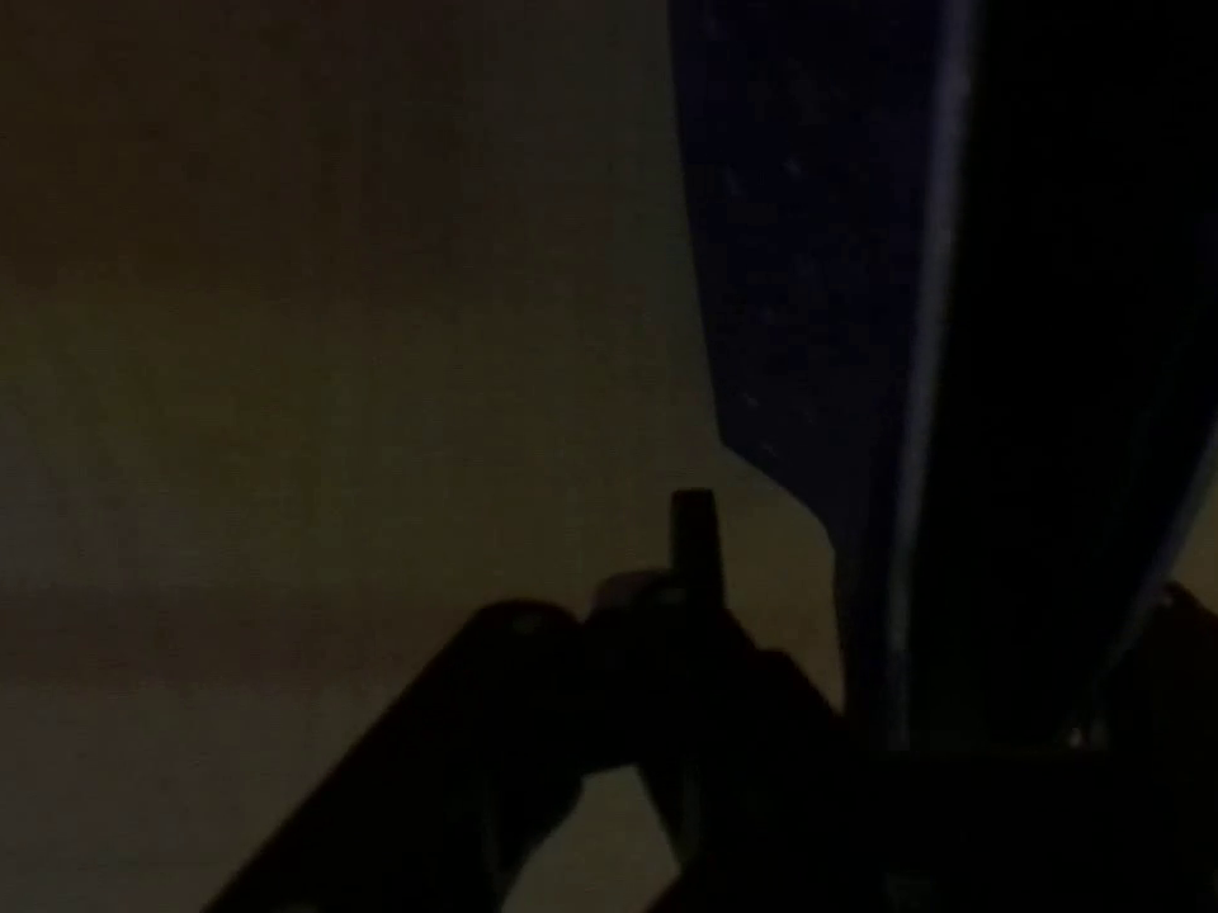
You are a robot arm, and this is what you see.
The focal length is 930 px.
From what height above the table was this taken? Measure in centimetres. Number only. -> 18.8
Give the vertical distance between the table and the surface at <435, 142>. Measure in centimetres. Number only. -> 0.0
